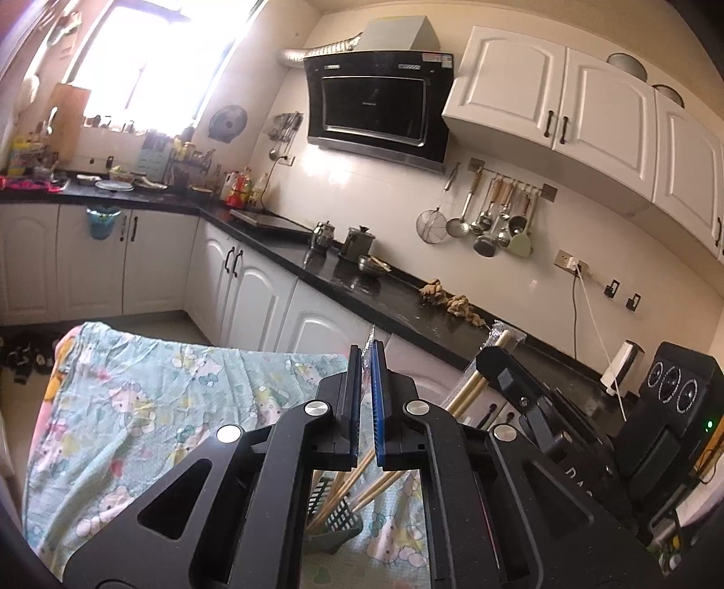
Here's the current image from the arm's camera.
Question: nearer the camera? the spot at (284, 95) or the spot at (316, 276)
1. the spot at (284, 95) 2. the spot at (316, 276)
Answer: 2

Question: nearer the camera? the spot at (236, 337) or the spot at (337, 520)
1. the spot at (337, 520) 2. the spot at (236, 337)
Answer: 1

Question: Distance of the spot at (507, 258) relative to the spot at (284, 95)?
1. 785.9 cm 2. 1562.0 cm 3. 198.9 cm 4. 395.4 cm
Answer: 3

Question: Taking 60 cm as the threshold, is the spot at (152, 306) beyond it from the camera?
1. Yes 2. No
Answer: 1

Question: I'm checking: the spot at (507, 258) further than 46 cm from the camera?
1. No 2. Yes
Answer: 2

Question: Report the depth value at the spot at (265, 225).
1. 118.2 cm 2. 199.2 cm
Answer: 1

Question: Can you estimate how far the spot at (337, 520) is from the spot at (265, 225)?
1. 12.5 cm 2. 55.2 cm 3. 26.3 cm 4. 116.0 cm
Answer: 4

